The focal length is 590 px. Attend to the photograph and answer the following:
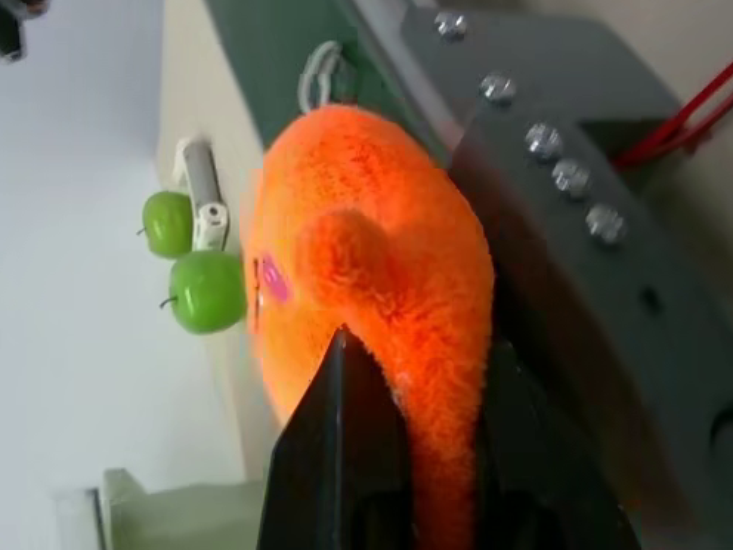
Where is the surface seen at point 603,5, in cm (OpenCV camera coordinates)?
(6.5, -7.4, 16.2)

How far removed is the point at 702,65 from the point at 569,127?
0.05m

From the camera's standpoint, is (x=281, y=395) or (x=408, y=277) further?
(x=281, y=395)

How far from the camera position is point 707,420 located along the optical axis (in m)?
0.09

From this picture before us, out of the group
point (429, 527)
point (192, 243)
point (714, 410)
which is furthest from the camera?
point (192, 243)

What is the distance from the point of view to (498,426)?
0.07 m

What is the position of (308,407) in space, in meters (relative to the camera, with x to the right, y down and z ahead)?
(-0.007, 0.016, 0.070)

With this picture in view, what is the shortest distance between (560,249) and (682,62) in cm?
8.0

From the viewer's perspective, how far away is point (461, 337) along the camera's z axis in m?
0.07

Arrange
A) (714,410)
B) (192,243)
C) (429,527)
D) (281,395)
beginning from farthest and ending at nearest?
1. (192,243)
2. (281,395)
3. (714,410)
4. (429,527)

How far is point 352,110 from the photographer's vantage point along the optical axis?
0.11 meters

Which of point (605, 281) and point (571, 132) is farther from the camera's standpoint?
point (571, 132)

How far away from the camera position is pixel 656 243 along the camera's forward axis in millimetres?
106

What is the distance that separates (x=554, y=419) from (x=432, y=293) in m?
0.02

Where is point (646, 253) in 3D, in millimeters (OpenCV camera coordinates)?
(50, -4, 104)

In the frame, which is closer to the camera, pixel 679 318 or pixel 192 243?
pixel 679 318

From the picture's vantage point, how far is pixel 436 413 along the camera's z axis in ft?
0.23

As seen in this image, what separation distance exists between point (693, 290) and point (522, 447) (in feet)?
0.19

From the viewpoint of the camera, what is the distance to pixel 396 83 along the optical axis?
0.438 ft

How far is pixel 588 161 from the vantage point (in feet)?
0.38

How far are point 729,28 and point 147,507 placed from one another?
1.082ft

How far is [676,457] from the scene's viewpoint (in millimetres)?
80
